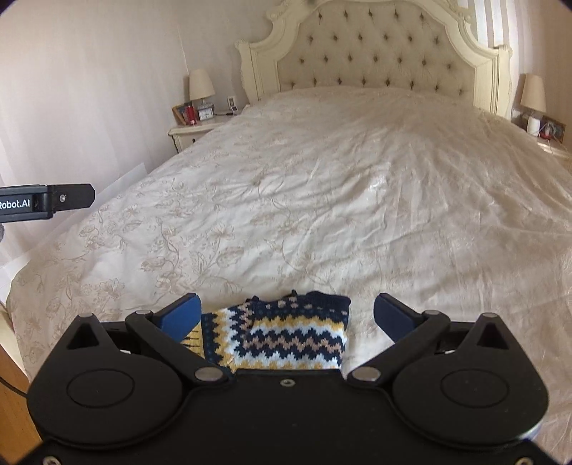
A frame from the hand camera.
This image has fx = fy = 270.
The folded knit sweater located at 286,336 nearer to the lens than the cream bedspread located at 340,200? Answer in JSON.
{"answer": true}

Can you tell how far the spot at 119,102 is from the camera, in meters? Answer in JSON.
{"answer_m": 1.195}

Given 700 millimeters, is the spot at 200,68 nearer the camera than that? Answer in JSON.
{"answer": false}

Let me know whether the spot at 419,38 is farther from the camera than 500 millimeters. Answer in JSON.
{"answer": true}

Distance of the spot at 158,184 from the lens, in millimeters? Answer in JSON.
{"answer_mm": 741}

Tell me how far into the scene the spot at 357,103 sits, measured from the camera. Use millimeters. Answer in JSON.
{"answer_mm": 1140}

